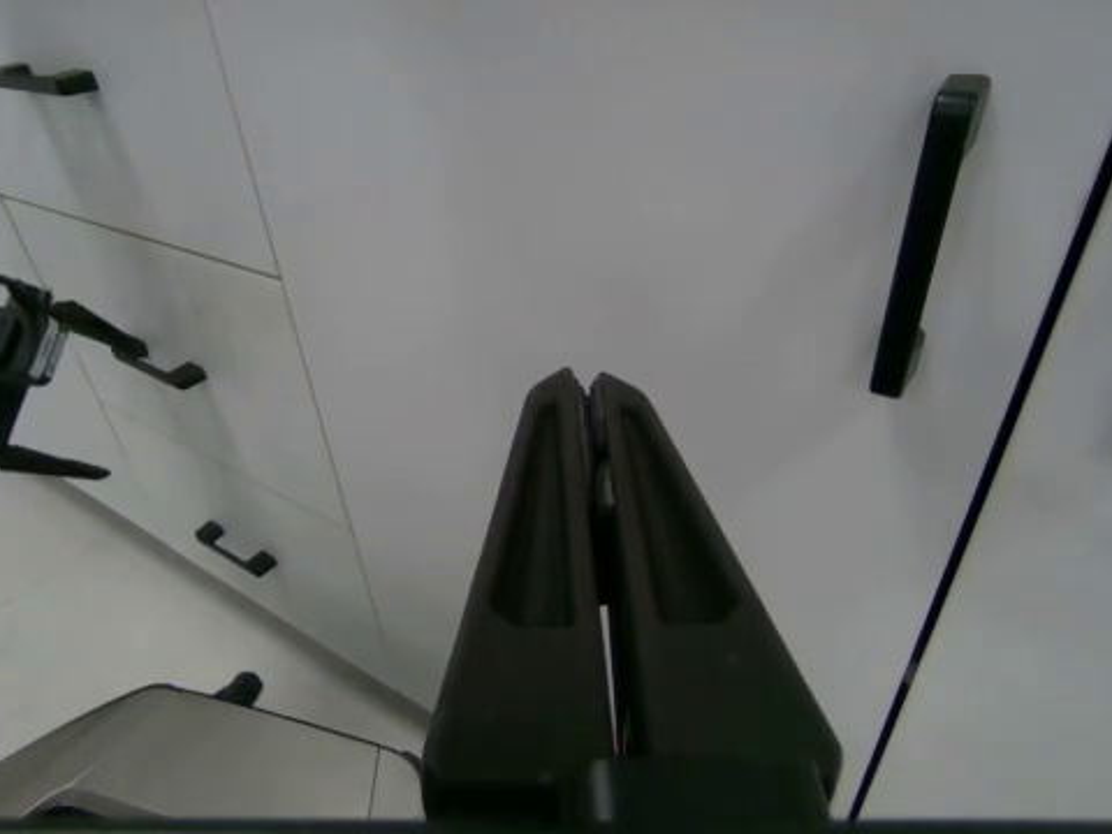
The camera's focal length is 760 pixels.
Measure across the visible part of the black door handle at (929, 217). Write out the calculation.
Physical span ≈ 10.0 cm
Edge pixels: (882, 395), (967, 75)
Span in the image = sqrt((967 - 882)^2 + (395 - 75)^2) = 331 px
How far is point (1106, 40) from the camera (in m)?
0.195
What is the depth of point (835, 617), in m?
0.358
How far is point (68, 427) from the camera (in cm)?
87.9
